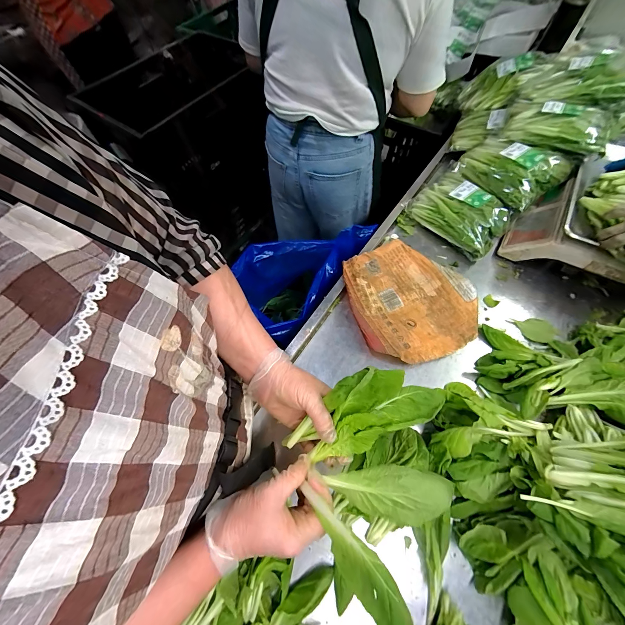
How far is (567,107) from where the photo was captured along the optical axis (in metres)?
0.580

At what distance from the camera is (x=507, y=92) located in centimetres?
68.8

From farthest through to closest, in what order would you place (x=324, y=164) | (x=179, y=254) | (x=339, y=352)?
1. (x=324, y=164)
2. (x=339, y=352)
3. (x=179, y=254)

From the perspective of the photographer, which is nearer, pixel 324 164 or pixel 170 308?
pixel 170 308

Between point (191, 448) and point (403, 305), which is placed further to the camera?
point (403, 305)

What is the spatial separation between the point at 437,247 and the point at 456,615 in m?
0.623

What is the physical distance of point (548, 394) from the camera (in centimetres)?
43.6

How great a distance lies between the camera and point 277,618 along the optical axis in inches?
13.62

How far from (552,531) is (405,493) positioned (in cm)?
18.5

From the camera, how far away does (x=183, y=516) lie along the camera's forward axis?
24.9 centimetres

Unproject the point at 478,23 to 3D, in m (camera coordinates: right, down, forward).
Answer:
(0.549, -0.956, 0.899)

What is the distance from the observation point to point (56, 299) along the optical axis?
0.157m

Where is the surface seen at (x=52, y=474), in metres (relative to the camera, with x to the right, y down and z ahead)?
(-0.145, 0.090, 0.151)

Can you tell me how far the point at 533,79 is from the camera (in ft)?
2.123

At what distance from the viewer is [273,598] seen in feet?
1.242

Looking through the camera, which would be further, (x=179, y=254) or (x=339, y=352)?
(x=339, y=352)

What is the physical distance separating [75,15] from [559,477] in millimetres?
2187

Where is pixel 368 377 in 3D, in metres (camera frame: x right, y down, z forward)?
(0.064, 0.074, 0.310)

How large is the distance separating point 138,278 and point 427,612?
21.43 inches

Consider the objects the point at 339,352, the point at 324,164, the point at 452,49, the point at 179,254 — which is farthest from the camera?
the point at 452,49

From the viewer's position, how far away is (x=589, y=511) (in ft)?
0.999

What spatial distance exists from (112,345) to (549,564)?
52.2 centimetres

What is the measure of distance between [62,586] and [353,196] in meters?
0.867
